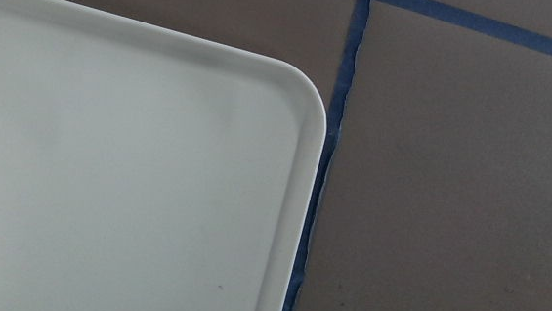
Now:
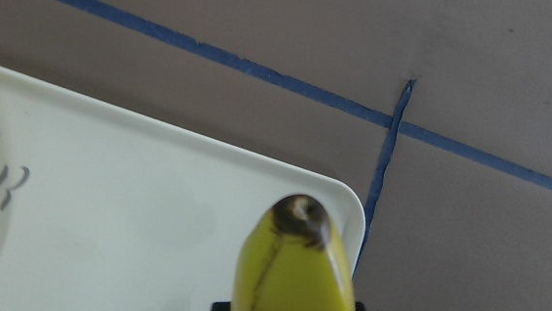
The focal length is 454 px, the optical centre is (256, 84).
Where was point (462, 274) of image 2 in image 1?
[482, 192]
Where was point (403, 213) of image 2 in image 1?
[387, 110]
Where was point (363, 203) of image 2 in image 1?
[327, 96]
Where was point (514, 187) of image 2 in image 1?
[549, 70]
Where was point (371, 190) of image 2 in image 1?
[339, 79]
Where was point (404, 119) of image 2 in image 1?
out of view
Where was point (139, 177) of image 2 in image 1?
[1, 71]
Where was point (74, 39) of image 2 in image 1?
out of view
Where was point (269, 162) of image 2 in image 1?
[183, 43]
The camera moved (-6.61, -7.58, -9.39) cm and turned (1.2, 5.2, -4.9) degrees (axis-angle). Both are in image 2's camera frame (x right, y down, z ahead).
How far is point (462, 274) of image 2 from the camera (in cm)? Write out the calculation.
Same point in image 1: (482, 192)
Lens distortion: small
With the camera's turn undone = (482, 192) rotated by (-1.2, -5.2, 4.9) degrees = (424, 214)
Shift in y = 214 − 274 = -60 px
Pixels from centre = 214 − 84 = 130 px
Depth = (focal length × move down − pixels from centre × move ahead) ÷ shift = (454 × (-7.58) − 130 × (-9.39)) ÷ (-60) = (-3441.32 − (-1220.7)) ÷ (-60) = -2220.62 ÷ (-60) = 37.0 cm
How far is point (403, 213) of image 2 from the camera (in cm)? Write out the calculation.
Same point in image 1: (387, 110)
Lens distortion: small
With the camera's turn undone = (387, 110) rotated by (-1.2, -5.2, 4.9) degrees = (341, 128)
Shift in y = 128 − 213 = -85 px
Pixels from centre = 128 − 84 = 44 px
Depth = (focal length × move down − pixels from centre × move ahead) ÷ shift = (454 × (-7.58) − 44 × (-9.39)) ÷ (-85) = (-3441.32 − (-413.16)) ÷ (-85) = -3028.16 ÷ (-85) = 35.6 cm
